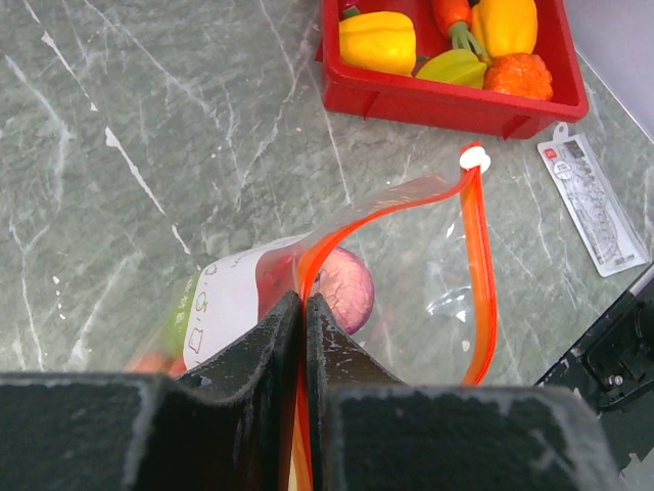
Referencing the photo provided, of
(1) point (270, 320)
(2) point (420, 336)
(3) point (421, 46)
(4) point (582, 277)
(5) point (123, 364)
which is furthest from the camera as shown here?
(3) point (421, 46)

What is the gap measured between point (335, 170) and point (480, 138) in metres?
0.191

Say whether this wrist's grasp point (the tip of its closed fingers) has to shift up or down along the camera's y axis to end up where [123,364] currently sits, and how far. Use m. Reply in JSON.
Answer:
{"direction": "down", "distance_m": 0.076}

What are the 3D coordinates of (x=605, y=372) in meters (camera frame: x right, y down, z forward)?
(0.285, 0.130, 0.450)

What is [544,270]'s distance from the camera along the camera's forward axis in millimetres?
485

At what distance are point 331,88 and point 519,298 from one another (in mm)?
291

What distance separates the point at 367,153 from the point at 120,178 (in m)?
0.244

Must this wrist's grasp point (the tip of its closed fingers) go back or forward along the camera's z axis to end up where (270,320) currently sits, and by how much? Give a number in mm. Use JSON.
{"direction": "back", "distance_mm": 37}

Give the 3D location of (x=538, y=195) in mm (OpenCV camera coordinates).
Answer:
(247, -58, 517)

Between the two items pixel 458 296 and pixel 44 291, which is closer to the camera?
pixel 44 291

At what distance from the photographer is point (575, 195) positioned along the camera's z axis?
1.736ft

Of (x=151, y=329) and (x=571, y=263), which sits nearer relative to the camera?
(x=151, y=329)

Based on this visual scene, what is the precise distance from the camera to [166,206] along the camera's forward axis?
394 mm

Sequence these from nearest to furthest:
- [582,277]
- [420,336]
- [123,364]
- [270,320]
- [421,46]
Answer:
[270,320], [123,364], [420,336], [582,277], [421,46]

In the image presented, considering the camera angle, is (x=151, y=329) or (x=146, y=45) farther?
(x=146, y=45)

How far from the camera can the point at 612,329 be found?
468 millimetres

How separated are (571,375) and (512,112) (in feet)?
0.906

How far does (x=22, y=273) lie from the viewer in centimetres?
34.6

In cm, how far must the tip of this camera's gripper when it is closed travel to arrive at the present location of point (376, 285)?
28.3

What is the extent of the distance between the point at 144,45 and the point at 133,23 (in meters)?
0.029

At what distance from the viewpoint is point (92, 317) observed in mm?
349

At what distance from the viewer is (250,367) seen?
0.272ft

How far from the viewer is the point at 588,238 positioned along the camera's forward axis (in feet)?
1.688

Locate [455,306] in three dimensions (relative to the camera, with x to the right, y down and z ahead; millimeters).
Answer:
(128, 61, 441)

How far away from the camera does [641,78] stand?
2.063 ft

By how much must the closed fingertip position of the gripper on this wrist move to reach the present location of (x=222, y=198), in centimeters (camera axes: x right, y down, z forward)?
(-9.0, -6.2, 26.2)
